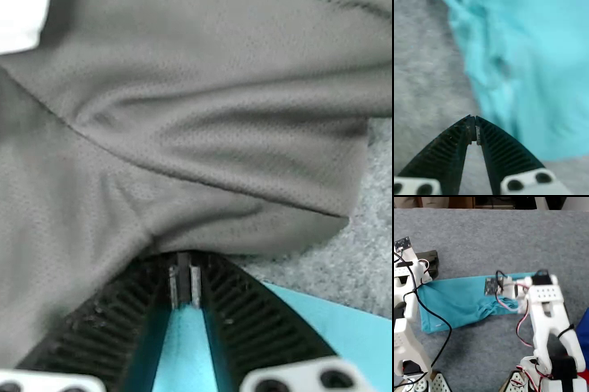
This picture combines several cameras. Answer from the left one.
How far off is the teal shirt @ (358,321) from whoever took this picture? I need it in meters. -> Roughly 0.14 meters.
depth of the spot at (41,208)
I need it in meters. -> Depth: 0.13 meters.
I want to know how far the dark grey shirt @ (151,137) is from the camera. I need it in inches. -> It's about 5 inches away.
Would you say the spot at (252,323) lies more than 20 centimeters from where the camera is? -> Nope
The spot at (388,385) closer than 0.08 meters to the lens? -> Nope
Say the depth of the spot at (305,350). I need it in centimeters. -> 10 centimeters, roughly.
